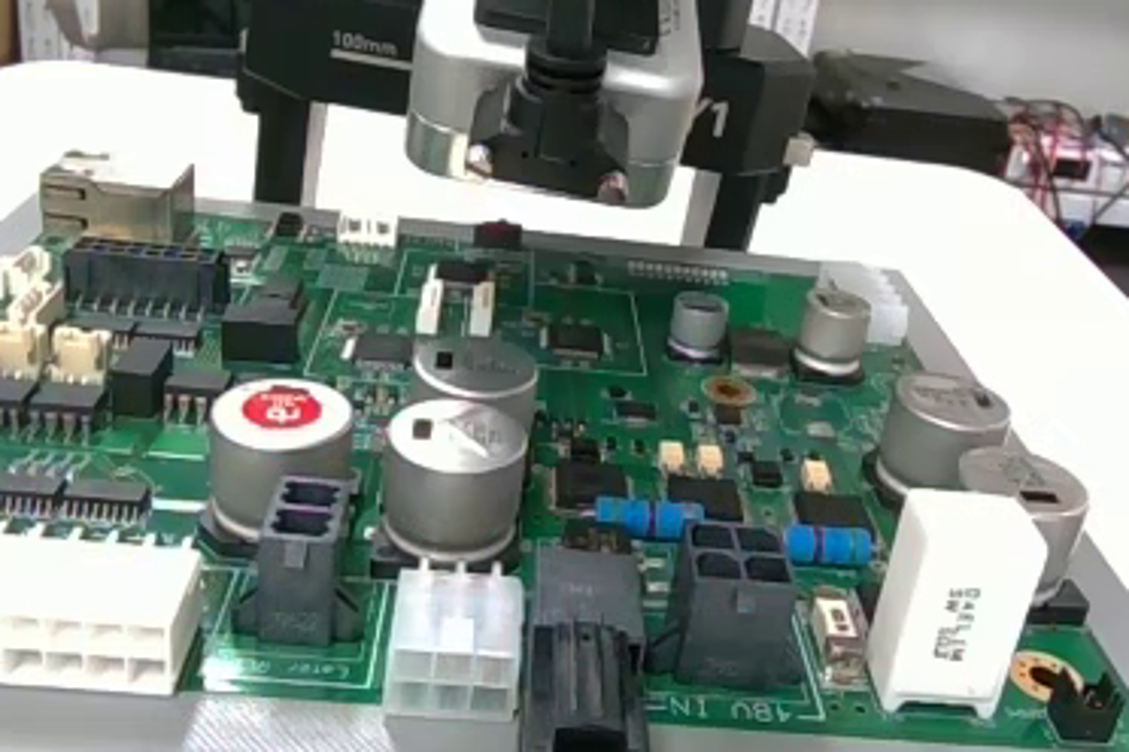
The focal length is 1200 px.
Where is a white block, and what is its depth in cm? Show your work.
Location: (954, 601)
Opposite edges: (928, 702), (985, 497)
Size in pixels = √((985 − 928)² + (702 − 497)²) = 213 px
True size ≈ 2.3 cm
Depth = focal length × true size / size in pixels = 1200 × 2.3 / 213 = 13.0 cm
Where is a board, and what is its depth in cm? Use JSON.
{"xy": [632, 310], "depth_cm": 22.9}
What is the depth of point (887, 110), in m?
2.445
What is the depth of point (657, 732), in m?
0.123
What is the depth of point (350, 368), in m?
0.199
